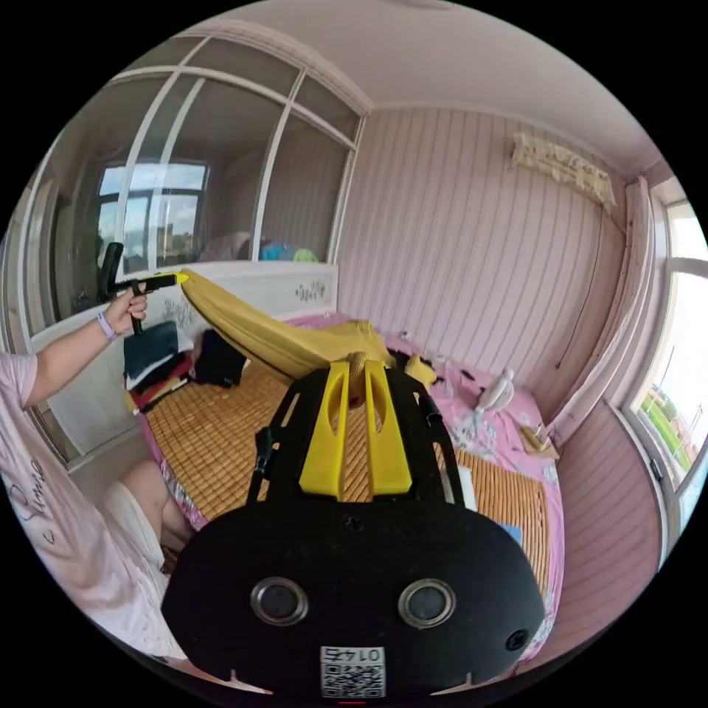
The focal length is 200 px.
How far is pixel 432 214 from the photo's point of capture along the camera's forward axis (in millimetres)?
1473

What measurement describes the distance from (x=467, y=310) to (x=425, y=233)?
0.782 metres

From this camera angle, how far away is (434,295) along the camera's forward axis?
172.7cm

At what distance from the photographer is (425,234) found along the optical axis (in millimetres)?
1577

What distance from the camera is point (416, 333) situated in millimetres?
1933

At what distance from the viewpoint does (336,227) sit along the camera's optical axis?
189.8 cm

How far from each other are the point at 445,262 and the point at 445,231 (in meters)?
0.280

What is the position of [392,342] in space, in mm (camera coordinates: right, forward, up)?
(331, 1804, 162)

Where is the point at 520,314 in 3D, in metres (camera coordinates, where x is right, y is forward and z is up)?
(1.380, 1.371, 0.387)

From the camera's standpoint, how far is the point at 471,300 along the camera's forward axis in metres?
1.566

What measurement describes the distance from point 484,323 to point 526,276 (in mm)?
557

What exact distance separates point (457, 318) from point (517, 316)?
53.6 cm

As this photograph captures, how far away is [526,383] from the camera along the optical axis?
149.6 centimetres

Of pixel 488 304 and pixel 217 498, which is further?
pixel 488 304

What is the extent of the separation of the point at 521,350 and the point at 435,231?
4.217 feet

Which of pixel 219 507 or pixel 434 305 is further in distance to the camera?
pixel 434 305

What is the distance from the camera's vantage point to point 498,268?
1.354 meters

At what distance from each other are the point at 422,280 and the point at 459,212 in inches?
27.71

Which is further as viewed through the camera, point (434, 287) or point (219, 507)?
point (434, 287)

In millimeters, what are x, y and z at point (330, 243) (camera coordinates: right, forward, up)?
(-268, 1966, 1235)

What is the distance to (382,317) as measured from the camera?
205.1 centimetres
